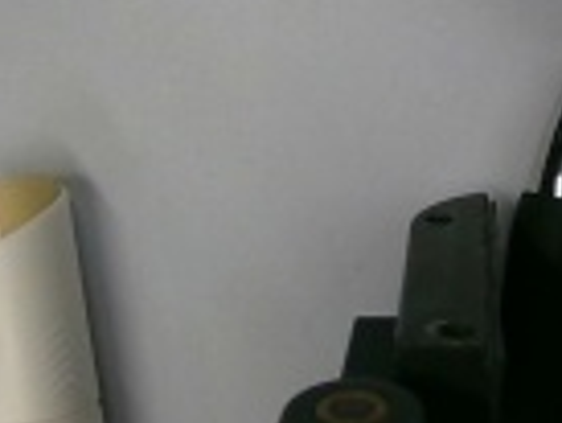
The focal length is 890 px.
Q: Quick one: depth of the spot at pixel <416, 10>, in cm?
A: The z-distance from the camera to the spot at pixel <416, 10> is 10.8 cm.
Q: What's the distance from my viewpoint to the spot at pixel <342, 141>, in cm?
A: Looking through the camera, the spot at pixel <342, 141> is about 11.0 cm away.
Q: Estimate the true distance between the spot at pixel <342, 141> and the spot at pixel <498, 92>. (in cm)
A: The segment joining the spot at pixel <342, 141> and the spot at pixel <498, 92> has a length of 2.0 cm.
